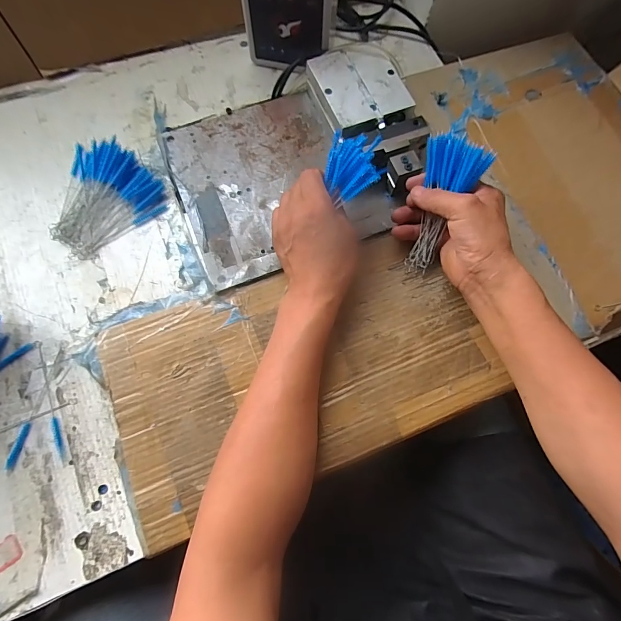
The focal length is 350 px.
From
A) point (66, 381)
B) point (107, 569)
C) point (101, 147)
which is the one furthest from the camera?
point (101, 147)

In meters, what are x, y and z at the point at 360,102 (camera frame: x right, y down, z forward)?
(0.059, -0.245, 0.413)

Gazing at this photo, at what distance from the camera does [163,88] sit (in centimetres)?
47.8

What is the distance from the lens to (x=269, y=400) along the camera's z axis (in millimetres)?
304

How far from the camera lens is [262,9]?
42.3 centimetres

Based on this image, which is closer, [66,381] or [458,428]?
[66,381]

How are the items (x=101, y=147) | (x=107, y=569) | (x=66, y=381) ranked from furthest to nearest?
(x=101, y=147)
(x=66, y=381)
(x=107, y=569)

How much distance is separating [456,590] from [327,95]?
0.574 meters

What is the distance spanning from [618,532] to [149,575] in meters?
0.420

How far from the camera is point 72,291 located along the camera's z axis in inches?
15.42

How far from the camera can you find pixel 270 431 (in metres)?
0.294

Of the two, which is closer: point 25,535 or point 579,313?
point 25,535

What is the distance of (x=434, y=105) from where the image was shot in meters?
0.472

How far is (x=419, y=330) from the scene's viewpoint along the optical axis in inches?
15.10

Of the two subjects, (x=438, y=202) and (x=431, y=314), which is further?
(x=431, y=314)

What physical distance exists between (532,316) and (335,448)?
0.218m

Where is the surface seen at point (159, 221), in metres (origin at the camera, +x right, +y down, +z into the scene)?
(-0.181, -0.107, 0.421)

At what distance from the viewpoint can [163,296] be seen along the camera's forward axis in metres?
0.392

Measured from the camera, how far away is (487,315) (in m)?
0.336

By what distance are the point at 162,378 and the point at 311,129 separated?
0.350 meters

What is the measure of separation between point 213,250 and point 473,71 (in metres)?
0.446

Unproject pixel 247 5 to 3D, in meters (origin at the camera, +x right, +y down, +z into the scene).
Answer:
(-0.076, -0.368, 0.424)

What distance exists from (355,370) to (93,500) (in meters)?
0.280
